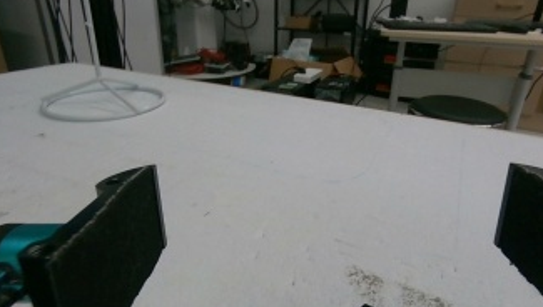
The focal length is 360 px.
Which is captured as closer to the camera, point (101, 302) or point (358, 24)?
point (101, 302)

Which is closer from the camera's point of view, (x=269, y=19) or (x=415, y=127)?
(x=415, y=127)

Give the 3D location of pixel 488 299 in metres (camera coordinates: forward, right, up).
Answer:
(0.167, 0.105, -0.071)

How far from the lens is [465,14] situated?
2.212m

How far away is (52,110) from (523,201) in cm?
46.6

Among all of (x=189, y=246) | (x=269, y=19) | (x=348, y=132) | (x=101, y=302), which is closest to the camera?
(x=101, y=302)

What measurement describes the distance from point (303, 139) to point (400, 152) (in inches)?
3.61

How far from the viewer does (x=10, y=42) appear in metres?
2.250

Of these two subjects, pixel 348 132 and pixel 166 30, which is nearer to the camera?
pixel 348 132

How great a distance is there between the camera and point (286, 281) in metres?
0.181

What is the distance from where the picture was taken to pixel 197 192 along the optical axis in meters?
0.259

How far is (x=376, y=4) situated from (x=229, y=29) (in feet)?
4.908

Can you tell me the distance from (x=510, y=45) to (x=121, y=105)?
1359mm

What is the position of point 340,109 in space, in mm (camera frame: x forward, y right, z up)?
(447, 85, 54)

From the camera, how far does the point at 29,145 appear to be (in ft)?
1.094

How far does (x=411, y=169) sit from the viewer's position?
0.975ft

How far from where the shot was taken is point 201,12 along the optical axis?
315.7cm

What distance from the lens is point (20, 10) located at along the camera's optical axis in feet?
6.971

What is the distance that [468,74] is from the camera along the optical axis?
5.750 ft

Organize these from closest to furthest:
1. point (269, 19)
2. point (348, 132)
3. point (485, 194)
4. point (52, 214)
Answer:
1. point (52, 214)
2. point (485, 194)
3. point (348, 132)
4. point (269, 19)

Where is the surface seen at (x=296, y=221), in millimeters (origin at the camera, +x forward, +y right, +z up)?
(228, 16, -43)

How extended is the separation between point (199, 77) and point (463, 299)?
304.3cm

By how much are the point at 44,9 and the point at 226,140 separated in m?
2.227
